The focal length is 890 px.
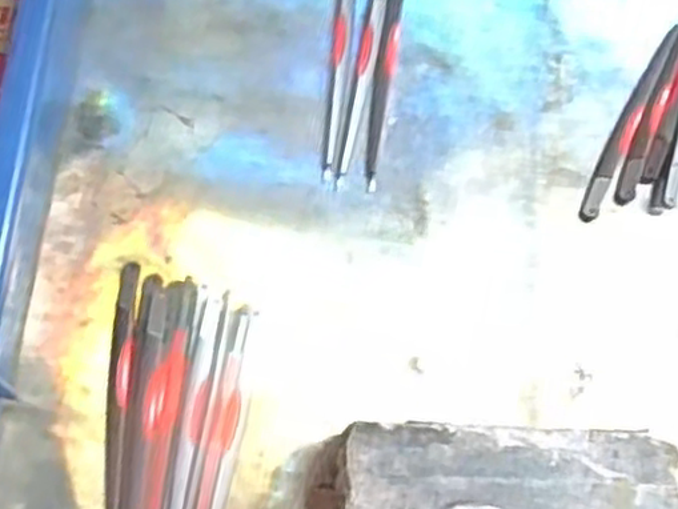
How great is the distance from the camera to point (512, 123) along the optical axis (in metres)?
0.387

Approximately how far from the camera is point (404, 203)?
370 millimetres

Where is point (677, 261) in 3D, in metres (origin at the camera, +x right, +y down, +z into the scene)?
(0.139, 0.003, 0.372)

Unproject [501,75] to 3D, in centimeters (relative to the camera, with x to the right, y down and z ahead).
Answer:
(7.1, -7.8, 39.4)

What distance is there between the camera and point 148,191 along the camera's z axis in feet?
1.195

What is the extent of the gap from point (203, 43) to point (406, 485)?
0.685 feet

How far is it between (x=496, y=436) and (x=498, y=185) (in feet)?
0.378

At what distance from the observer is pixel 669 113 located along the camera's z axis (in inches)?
15.17

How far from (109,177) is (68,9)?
8.2 centimetres

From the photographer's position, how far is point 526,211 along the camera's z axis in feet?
1.219

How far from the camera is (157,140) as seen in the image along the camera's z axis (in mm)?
372

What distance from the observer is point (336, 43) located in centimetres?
39.1

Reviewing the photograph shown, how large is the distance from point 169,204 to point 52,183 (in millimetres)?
49

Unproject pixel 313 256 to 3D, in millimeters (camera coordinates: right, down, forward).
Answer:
(-10, 1, 362)

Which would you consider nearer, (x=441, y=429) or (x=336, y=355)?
(x=441, y=429)

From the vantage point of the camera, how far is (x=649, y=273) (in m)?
0.369

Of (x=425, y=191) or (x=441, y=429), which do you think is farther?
(x=425, y=191)

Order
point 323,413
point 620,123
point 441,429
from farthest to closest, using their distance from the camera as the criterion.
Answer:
point 620,123
point 323,413
point 441,429

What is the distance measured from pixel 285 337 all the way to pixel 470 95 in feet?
0.442

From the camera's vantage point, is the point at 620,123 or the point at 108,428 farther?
the point at 620,123

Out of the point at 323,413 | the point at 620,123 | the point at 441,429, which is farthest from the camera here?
the point at 620,123

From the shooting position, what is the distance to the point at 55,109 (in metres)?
0.373

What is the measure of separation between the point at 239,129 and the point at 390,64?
7.2cm
